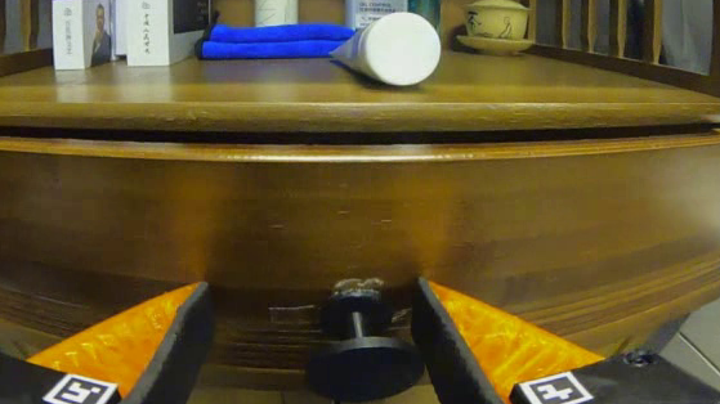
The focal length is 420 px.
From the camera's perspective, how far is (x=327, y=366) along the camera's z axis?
127 millimetres

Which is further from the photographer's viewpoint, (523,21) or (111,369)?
(523,21)

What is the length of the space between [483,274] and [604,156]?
2.73 inches

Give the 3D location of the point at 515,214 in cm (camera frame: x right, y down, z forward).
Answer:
(5.7, 0.7, 14.7)

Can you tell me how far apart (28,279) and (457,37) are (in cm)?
46.4

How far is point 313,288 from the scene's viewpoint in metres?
0.153

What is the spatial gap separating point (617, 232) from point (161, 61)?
310 mm

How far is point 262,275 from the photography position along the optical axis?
148mm

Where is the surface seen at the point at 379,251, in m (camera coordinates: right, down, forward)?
(0.007, 0.020, 0.148)

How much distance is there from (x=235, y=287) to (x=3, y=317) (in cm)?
14.4

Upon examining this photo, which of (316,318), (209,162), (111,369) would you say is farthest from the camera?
(316,318)

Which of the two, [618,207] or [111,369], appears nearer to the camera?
[111,369]

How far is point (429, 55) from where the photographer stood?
17.6cm

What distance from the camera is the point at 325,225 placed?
0.458ft

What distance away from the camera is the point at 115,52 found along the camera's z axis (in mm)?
287

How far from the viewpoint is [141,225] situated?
0.133 m

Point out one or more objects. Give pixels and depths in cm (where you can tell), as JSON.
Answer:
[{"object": "folded blue cloth", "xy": [273, 35], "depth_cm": 31.8}, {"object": "lidded teacup", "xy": [496, 21], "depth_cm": 39.6}, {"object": "countertop", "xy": [206, 95]}]

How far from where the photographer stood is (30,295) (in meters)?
0.148
